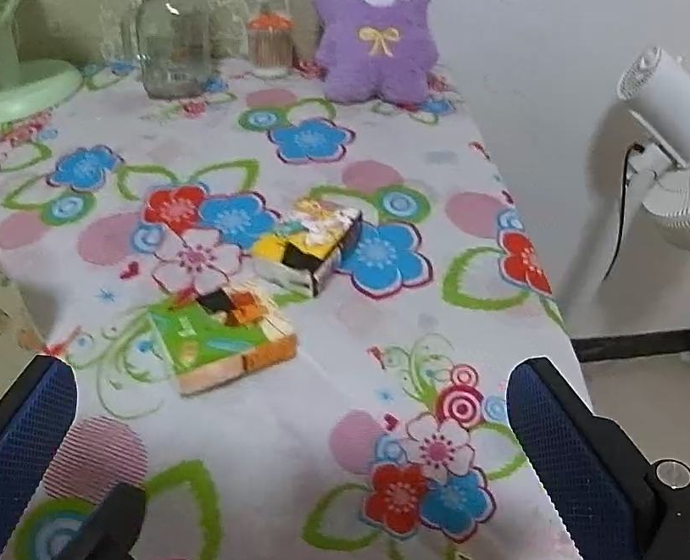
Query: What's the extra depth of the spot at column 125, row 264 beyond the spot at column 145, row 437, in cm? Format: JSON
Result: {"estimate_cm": 9.4}
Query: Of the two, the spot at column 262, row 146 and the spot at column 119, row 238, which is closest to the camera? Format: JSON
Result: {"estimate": "spot at column 119, row 238"}
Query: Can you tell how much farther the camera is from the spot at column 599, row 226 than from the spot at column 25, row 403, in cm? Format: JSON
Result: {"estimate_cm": 80.6}
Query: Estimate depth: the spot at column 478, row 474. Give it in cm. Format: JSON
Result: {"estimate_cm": 25.6}
